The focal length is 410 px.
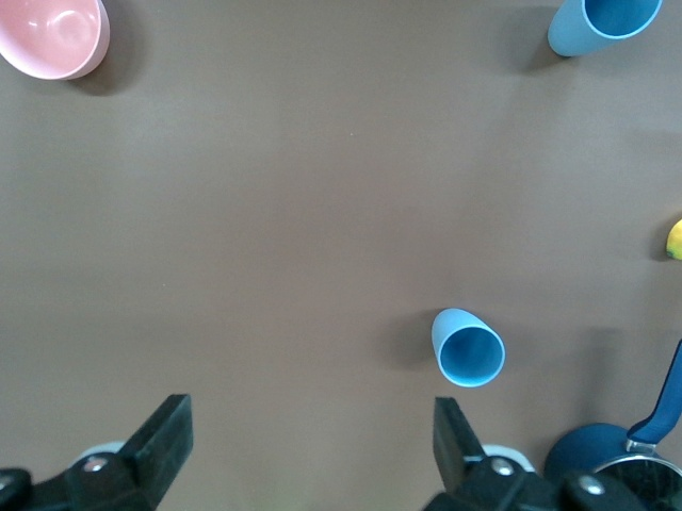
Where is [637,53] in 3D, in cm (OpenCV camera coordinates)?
(36.8, -25.5, 51.2)

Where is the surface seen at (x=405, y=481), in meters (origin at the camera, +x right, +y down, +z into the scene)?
(0.096, 0.350, 0.637)

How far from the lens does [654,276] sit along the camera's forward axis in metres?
0.564

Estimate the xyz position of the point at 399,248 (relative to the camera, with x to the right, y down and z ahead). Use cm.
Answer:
(7.6, -1.2, 56.9)

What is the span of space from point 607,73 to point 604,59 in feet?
0.061

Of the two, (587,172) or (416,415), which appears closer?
(587,172)

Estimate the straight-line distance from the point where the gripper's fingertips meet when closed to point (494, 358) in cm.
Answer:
39.1

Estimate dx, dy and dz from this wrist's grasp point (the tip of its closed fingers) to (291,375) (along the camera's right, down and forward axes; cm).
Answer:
(-6.6, 11.5, 44.5)

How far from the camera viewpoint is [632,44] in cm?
51.0

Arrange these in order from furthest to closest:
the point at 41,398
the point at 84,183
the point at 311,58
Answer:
the point at 41,398
the point at 84,183
the point at 311,58

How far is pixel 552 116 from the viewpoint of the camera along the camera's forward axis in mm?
529

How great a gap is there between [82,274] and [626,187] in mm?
762

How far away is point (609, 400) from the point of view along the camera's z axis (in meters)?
0.601

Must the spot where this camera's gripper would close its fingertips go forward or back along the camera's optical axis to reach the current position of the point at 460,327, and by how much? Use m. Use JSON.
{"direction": "forward", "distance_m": 0.327}

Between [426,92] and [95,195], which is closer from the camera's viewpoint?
[426,92]

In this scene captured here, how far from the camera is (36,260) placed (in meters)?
0.588

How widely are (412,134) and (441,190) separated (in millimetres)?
82

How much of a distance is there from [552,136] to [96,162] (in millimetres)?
611

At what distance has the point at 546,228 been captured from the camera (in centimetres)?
55.7

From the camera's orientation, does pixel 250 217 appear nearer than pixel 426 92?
No

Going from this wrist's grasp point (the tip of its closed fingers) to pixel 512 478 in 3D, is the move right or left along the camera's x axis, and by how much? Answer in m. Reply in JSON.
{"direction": "right", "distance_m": 0.052}

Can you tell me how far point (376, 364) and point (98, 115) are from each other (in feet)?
1.689

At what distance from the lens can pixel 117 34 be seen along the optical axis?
0.528 m

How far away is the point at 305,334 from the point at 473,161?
334 millimetres

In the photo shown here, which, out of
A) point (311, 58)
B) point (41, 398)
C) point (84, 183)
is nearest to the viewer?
point (311, 58)

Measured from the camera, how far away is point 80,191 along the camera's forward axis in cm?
56.7

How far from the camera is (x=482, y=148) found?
0.540 metres
